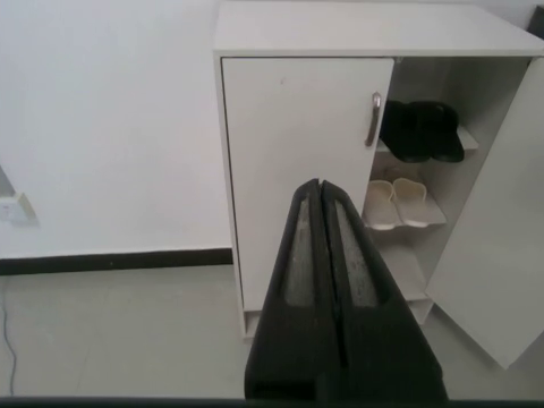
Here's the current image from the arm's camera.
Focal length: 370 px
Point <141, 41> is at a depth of 31.3 inches.
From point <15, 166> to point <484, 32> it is 43.4 inches.
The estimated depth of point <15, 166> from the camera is 38.4 inches.
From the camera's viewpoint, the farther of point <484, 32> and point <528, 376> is point <528, 376>.
